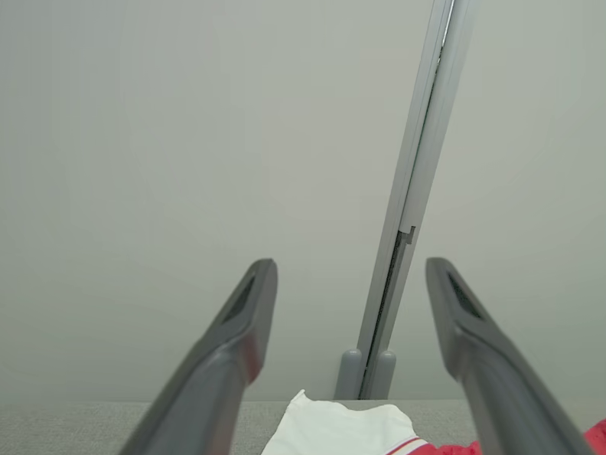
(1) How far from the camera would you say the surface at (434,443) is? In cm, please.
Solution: 35.0
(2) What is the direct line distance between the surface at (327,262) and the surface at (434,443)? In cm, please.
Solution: 35.7
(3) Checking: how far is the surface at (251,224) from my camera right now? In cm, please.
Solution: 62.9
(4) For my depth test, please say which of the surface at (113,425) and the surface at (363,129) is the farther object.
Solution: surface at (363,129)
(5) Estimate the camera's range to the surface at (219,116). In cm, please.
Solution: 57.9
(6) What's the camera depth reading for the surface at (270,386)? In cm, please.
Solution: 72.2
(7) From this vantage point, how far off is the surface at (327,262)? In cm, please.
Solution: 66.0
